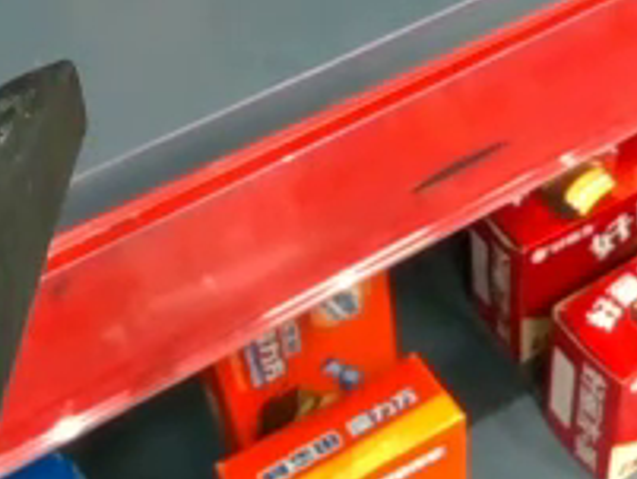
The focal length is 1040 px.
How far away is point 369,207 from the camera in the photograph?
9.53 inches

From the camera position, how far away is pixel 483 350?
64.7 centimetres

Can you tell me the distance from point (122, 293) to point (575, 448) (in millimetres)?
430

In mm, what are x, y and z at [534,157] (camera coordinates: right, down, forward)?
(53, -20, 257)

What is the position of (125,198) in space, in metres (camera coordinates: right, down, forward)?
(-0.040, -0.009, 0.223)

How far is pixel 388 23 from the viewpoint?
0.783 ft

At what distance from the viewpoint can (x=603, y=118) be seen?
0.860 feet

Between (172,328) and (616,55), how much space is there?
0.13m

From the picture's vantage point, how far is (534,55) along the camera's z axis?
0.810 feet

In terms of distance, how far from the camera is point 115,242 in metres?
0.22

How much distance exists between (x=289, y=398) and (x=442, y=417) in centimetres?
12.8

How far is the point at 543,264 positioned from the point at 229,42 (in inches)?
14.80

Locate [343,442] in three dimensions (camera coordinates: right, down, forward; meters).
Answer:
(0.011, 0.083, 0.440)

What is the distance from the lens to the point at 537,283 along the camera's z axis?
592 mm

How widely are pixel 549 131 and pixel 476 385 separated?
396 mm

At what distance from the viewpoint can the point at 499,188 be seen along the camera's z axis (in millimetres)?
257

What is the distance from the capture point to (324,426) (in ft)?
1.46

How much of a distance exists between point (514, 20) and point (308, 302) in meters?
0.08
